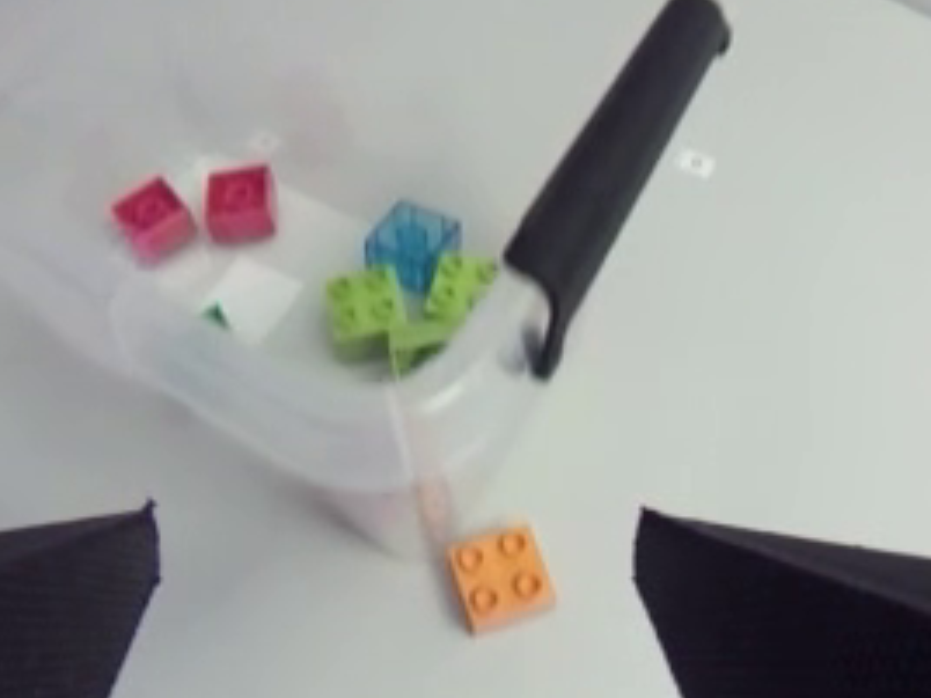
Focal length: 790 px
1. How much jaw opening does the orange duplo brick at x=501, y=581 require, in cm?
3.1
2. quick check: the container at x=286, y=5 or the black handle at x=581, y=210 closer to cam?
black handle
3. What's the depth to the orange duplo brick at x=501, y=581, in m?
0.268
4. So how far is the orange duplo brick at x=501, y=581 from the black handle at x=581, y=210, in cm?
16.6
